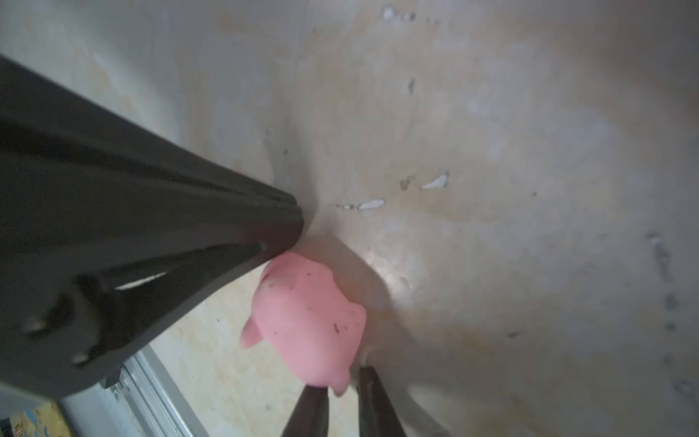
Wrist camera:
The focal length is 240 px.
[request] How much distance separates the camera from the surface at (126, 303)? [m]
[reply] 0.069 meters
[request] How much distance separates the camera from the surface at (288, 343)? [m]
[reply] 0.078 meters
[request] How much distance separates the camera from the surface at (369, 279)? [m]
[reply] 0.090 meters
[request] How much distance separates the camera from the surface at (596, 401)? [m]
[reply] 0.063 meters
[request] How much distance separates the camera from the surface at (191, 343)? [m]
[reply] 0.163 meters
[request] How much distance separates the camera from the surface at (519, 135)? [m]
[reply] 0.062 meters
